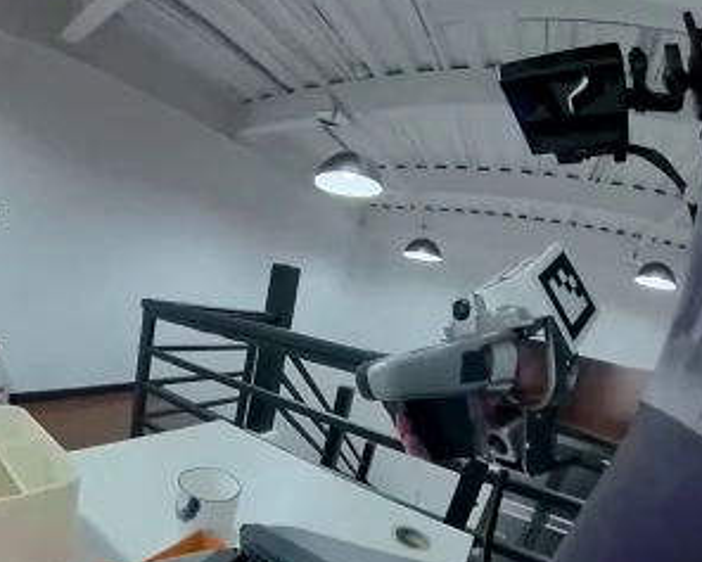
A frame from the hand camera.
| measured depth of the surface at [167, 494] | 17 in |
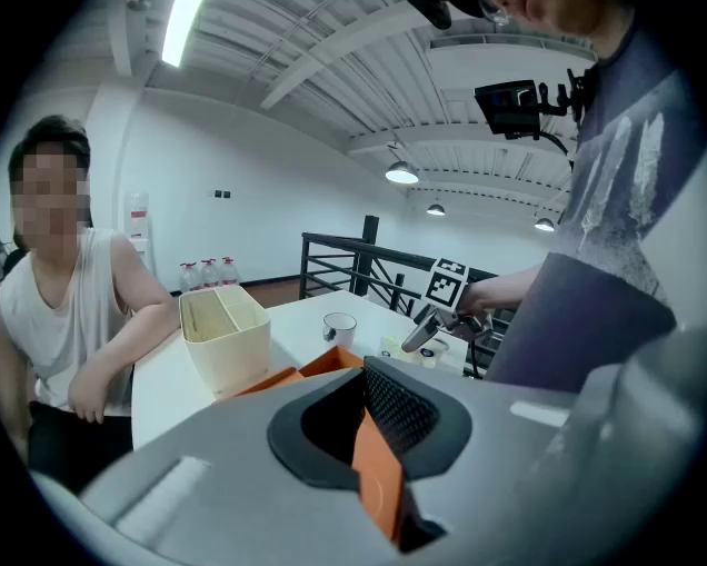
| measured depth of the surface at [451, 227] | 165 in |
